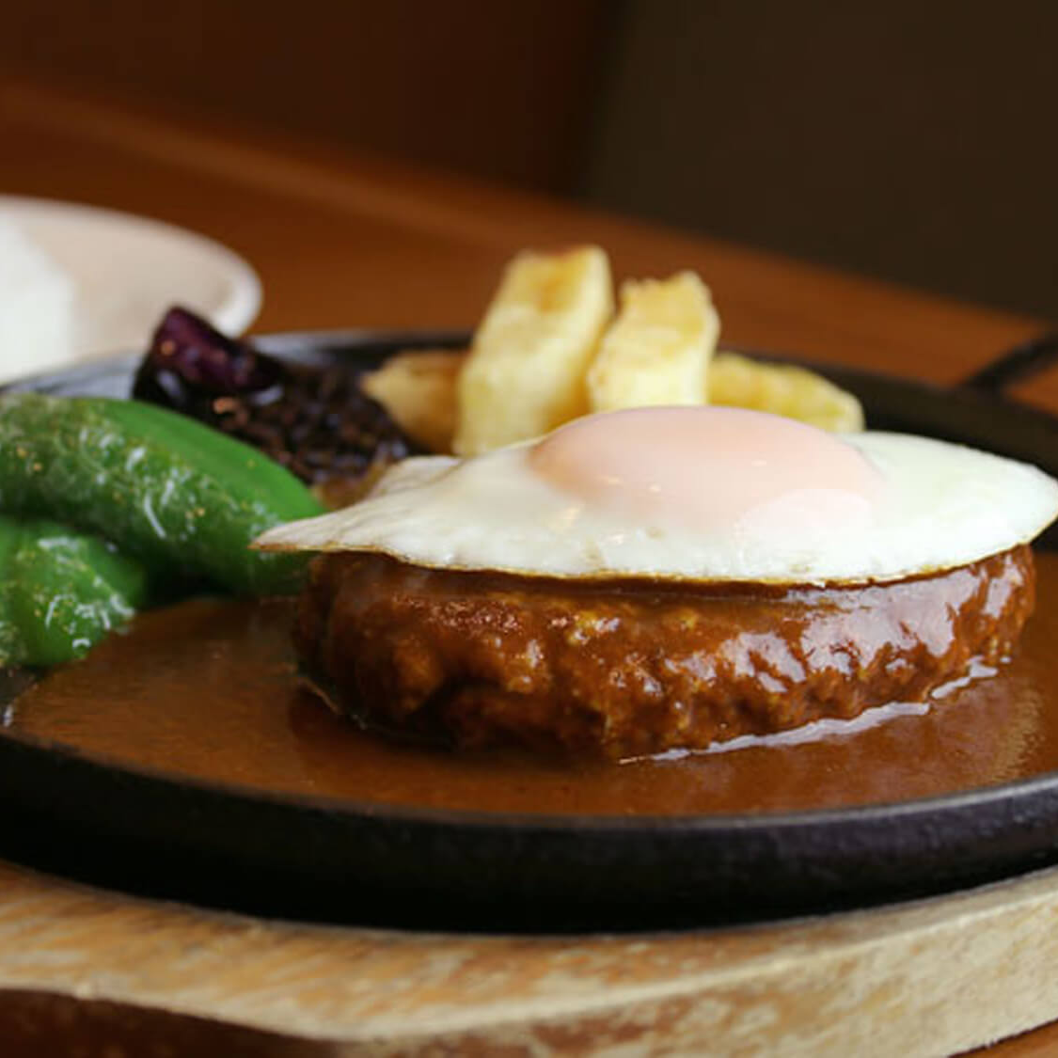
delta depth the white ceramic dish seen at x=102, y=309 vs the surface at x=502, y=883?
Depth difference is 0.333 meters.
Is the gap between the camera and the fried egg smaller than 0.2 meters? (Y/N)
N
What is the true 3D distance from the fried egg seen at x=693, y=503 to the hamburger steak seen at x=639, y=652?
I get 0.026 meters.
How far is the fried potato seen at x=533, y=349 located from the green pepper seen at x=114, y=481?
Close to 0.093 meters.
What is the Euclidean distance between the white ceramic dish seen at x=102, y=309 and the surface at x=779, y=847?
Just about 0.368 meters.
